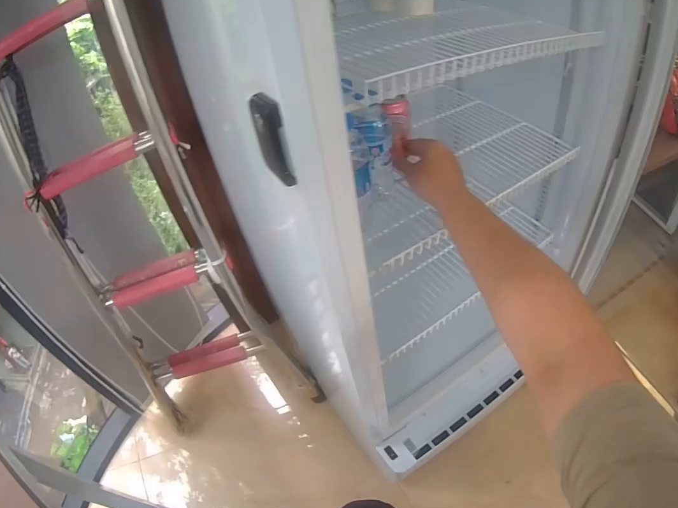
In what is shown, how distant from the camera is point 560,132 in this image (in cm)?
64.1

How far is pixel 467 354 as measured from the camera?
0.84 m

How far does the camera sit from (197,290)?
5.284 feet

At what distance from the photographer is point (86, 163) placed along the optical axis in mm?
621

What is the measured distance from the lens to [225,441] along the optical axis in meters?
1.17

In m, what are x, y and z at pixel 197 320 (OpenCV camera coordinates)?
(-0.492, 0.226, 1.277)

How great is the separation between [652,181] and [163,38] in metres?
1.83

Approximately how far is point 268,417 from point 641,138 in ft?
4.13

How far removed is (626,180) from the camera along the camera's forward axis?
0.57 m

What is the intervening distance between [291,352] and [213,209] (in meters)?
0.51

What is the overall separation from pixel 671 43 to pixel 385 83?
491 mm

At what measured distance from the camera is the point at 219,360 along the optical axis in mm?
1007

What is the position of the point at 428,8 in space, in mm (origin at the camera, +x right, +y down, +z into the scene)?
(143, -420, 560)

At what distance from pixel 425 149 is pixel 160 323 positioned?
1115 mm

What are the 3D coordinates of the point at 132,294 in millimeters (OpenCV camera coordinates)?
(-468, 88, 793)

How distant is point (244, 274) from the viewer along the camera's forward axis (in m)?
1.15

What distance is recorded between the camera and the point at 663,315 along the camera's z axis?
43.77 inches

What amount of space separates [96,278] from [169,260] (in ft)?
0.64
